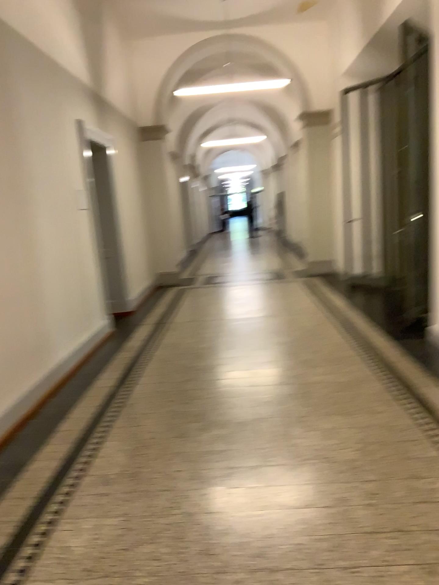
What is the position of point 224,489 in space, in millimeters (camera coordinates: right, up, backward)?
(19, -1018, -2504)

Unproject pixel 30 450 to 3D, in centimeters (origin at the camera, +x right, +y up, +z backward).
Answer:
(-123, -103, -314)

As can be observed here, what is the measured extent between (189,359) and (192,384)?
26.6 inches

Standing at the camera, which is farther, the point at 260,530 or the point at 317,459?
the point at 317,459

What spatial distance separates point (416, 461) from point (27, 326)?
2.89 metres

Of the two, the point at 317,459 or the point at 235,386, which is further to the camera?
the point at 235,386

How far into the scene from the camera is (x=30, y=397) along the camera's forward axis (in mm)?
3719

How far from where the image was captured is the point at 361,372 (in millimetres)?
4043

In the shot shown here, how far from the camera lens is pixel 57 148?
4.66 meters

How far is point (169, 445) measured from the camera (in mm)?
3021

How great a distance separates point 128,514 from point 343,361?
2555 mm

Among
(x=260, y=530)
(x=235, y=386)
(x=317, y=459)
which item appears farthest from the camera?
(x=235, y=386)

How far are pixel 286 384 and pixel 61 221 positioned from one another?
8.40 feet

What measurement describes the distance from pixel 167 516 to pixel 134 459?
620mm

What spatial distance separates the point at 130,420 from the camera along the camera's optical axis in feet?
11.3

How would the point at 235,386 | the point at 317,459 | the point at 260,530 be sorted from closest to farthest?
the point at 260,530
the point at 317,459
the point at 235,386

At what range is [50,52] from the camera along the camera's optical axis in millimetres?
4742

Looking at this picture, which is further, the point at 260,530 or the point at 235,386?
the point at 235,386

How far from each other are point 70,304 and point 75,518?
2661 millimetres

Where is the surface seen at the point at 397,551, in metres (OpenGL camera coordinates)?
(0.73, -1.06, -1.99)

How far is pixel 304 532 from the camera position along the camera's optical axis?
214cm

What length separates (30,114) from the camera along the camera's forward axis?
4137mm

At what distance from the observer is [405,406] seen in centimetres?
335
